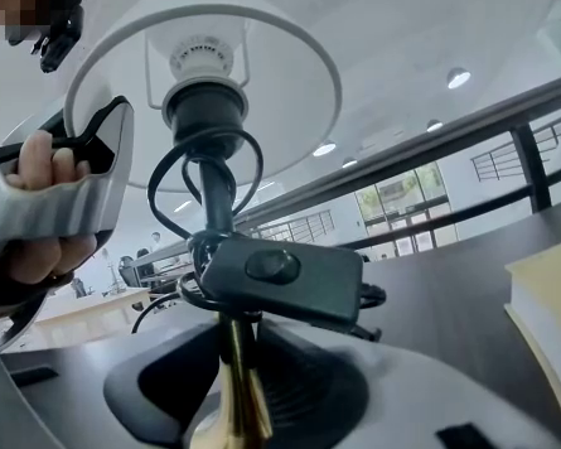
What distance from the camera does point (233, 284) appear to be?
86 millimetres

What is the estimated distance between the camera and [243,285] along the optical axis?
0.09m

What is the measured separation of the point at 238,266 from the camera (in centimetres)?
9.2

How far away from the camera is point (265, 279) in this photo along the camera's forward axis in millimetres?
88

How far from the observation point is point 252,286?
8.7cm

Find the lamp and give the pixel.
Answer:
[208, 75]

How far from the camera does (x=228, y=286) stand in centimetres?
8.5
